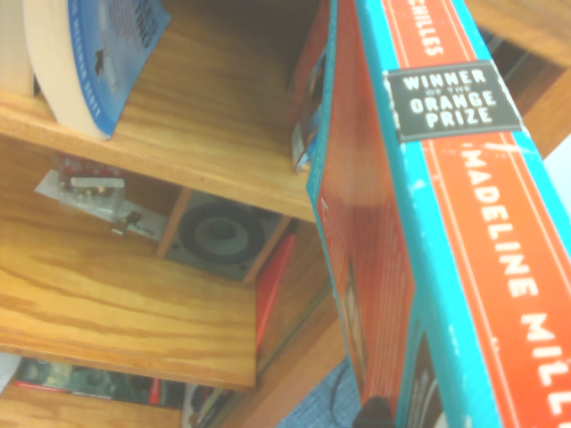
[request] I want to know how far the shelf boards at pixel (134,295) is from the spot at (555,115). Measure in millimeters. No need to be exact. Answer in JSON.
[reply] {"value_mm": 560}
[request] I want to know how far the spot at (293,175) is from the spot at (289,293). Measure in millimeters. No need to be exact. Answer in JSON.
[reply] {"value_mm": 242}
[request] I want to know how far the spot at (12,20) is from the spot at (114,130). Measure in millimeters. No need to be exact. Answer in JSON.
[reply] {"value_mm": 100}
